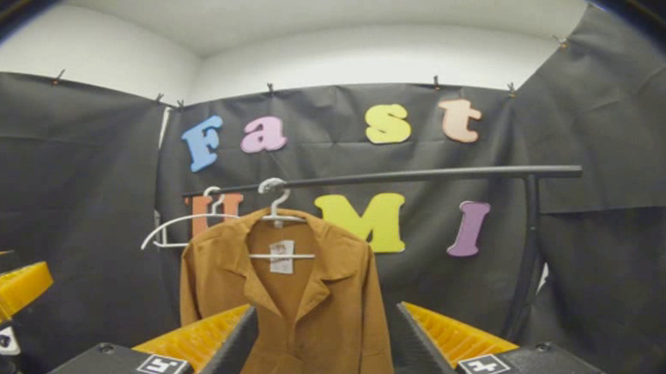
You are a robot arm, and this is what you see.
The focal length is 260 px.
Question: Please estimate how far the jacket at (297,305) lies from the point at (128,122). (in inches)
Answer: Estimated: 48.3 in.

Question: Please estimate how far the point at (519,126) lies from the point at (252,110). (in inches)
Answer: Estimated: 48.7 in.

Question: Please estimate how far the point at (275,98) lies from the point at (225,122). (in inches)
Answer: Estimated: 11.1 in.

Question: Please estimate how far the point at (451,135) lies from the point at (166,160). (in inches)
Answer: Estimated: 54.2 in.

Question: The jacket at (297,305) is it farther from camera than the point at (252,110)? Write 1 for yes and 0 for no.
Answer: 0

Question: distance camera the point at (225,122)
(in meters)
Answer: Looks like 1.175 m.

